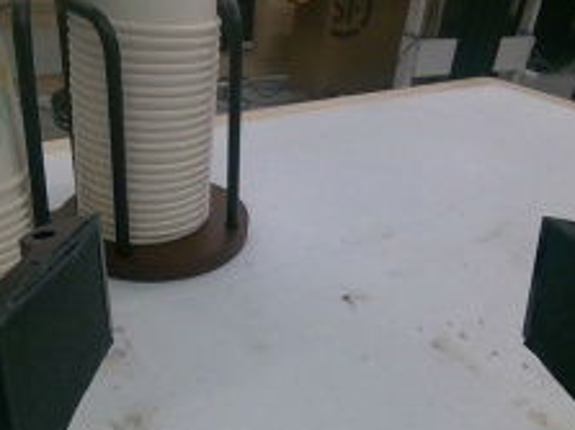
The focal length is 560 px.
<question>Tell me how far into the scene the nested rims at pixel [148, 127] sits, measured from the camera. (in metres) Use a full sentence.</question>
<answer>The range from the camera to the nested rims at pixel [148, 127] is 0.261 metres.</answer>
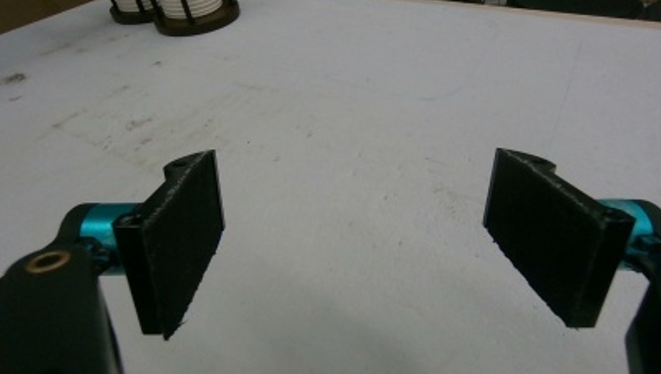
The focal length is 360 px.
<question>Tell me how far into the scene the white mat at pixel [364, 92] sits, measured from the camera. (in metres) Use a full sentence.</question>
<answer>The range from the camera to the white mat at pixel [364, 92] is 0.294 metres.</answer>
